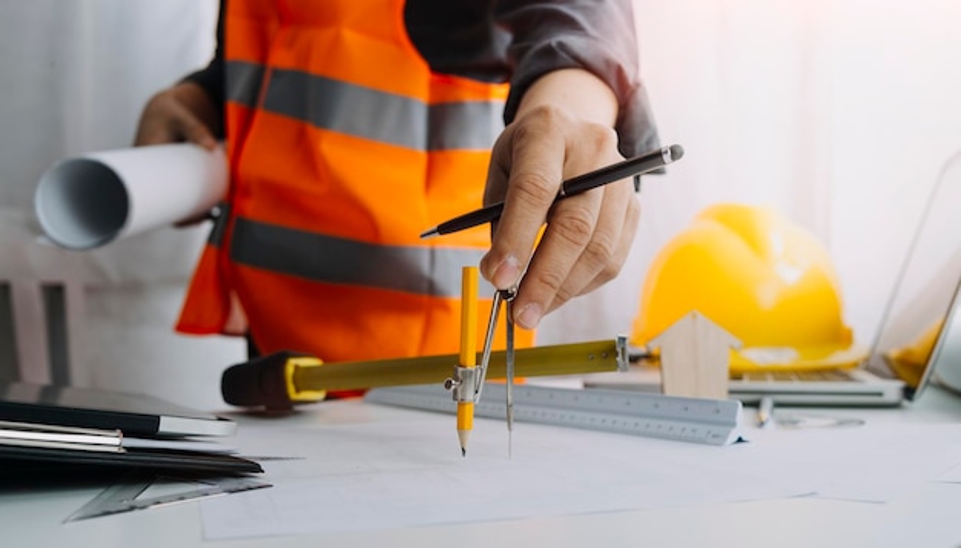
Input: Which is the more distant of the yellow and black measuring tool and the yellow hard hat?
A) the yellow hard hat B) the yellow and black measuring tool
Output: A
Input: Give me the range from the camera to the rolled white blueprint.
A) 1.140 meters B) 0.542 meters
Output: A
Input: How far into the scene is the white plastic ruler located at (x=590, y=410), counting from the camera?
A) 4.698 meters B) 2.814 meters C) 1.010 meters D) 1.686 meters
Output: C
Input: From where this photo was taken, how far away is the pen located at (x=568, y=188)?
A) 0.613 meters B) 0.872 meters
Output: B
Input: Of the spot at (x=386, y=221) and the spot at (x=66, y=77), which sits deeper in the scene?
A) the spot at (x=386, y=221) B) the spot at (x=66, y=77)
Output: B
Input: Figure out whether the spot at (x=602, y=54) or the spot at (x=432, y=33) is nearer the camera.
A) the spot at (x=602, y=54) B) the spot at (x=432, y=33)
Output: A
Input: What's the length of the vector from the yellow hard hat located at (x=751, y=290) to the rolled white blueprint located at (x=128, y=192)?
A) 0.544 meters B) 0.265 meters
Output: A
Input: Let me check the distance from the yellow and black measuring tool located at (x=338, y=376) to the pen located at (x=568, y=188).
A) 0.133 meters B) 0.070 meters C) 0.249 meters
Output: C
